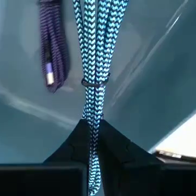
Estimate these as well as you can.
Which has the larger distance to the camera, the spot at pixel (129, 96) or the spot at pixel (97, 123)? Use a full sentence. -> Of the spot at pixel (129, 96) and the spot at pixel (97, 123), the more distant from the viewpoint is the spot at pixel (129, 96).
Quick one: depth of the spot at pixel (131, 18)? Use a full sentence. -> Looking through the camera, the spot at pixel (131, 18) is about 158mm away.
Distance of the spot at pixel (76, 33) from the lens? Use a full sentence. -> The spot at pixel (76, 33) has a depth from the camera of 167mm.
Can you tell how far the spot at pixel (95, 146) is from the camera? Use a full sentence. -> The depth of the spot at pixel (95, 146) is 93mm.
